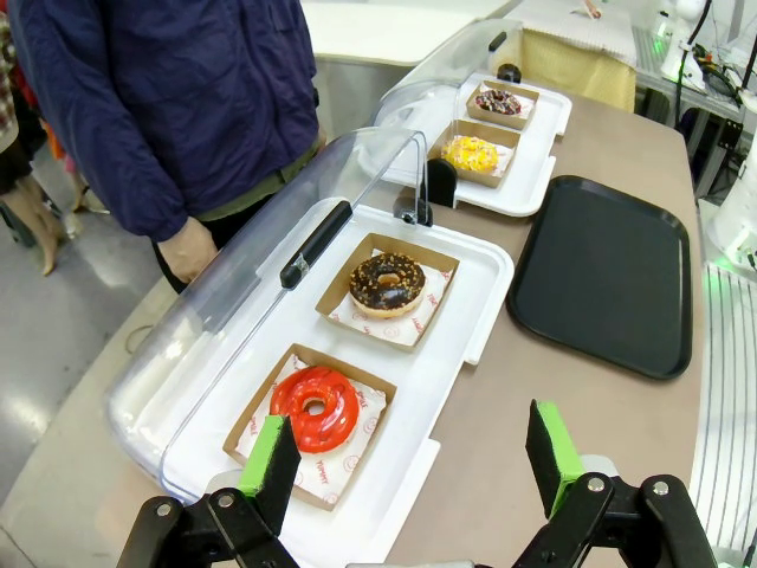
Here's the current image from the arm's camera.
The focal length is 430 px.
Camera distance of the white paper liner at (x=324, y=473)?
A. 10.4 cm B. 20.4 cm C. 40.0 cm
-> C.
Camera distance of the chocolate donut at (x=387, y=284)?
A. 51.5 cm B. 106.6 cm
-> A.
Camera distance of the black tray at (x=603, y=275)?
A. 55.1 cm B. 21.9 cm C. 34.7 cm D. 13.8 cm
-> A.
